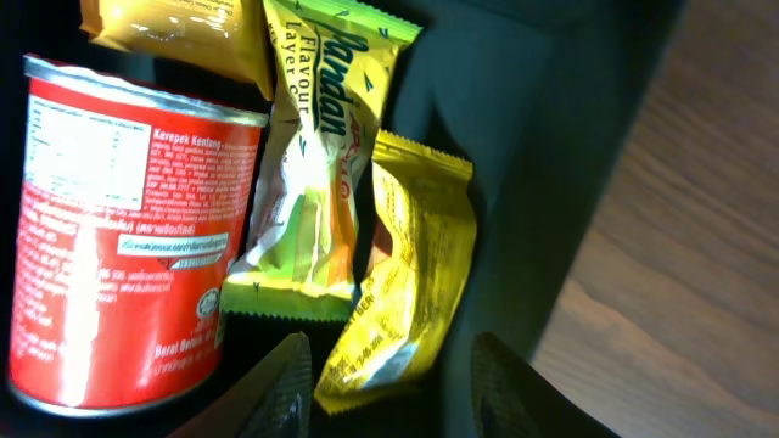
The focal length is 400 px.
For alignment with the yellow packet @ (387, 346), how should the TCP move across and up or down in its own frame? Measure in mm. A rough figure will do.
Right 1 millimetre, down 32 millimetres
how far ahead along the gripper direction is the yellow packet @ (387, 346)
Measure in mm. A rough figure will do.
Roughly 40 millimetres
